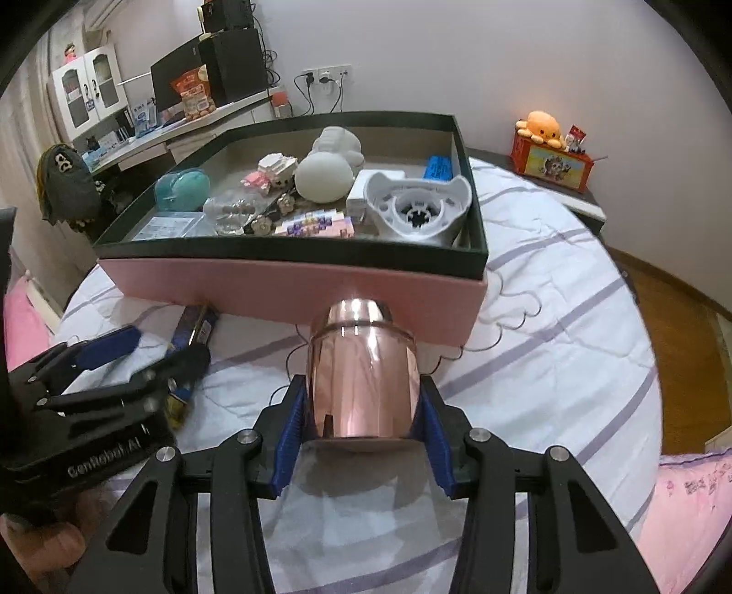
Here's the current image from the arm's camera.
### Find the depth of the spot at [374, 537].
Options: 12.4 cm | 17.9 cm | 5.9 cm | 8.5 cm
8.5 cm

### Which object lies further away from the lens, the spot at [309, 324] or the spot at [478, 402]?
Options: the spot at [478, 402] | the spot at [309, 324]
the spot at [309, 324]

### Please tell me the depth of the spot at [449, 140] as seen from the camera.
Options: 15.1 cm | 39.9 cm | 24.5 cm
24.5 cm

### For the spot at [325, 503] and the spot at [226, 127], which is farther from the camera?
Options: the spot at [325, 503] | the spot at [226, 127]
the spot at [226, 127]

